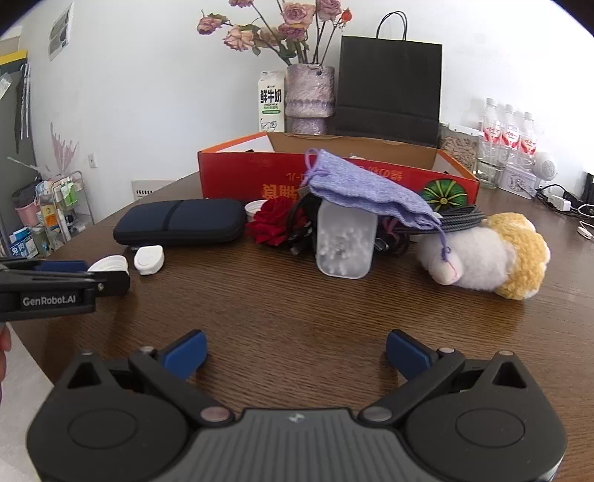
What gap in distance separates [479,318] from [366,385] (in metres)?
0.11

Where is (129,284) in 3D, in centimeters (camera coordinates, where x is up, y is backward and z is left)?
(-1.3, -18.1, 12.7)

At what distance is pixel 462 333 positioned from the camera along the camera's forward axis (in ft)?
0.53

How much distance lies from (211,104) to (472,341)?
3.276 ft

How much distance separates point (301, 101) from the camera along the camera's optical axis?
61.0 cm

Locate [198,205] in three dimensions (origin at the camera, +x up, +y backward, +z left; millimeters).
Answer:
(65, -268, 103)

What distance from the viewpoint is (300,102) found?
612 mm

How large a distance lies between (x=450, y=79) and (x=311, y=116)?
16.17 inches

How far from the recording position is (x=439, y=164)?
0.40 m

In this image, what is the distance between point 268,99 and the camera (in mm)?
654

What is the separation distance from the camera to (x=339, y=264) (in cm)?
20.8

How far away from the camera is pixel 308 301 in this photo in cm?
19.2

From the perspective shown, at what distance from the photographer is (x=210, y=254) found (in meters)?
0.25

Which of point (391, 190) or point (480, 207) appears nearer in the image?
point (391, 190)

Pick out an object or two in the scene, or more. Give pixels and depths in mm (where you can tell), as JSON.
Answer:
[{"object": "lid", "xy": [110, 263], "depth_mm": 203}, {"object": "clear tub", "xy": [345, 241]}, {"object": "purple pouch", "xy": [368, 191], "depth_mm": 173}, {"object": "plush toy", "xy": [486, 256], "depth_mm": 171}]

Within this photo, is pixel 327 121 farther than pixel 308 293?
Yes

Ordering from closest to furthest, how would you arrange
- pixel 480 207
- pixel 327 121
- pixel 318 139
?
1. pixel 480 207
2. pixel 318 139
3. pixel 327 121

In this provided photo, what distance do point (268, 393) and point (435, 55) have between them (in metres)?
0.71
